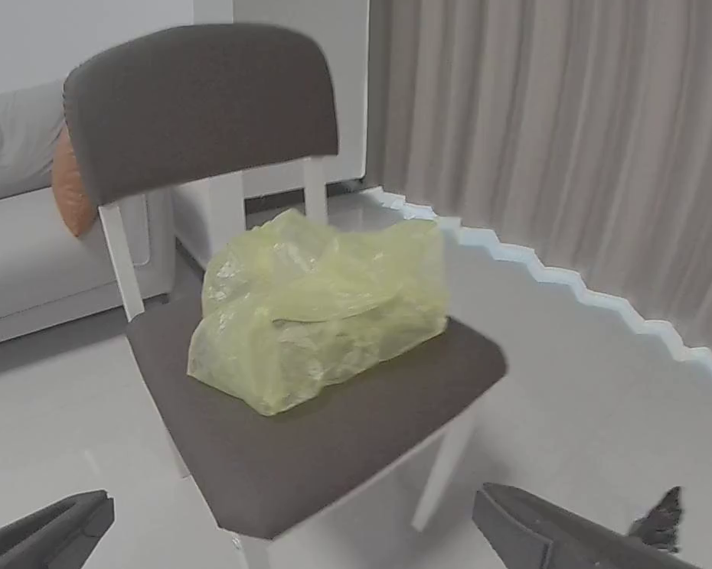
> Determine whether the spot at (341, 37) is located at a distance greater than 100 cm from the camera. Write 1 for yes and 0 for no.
1
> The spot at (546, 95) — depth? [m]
1.458
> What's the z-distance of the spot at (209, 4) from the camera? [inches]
34.6
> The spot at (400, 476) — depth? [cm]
79.2
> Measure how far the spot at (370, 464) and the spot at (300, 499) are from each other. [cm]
7.2
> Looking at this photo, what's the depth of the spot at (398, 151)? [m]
2.138
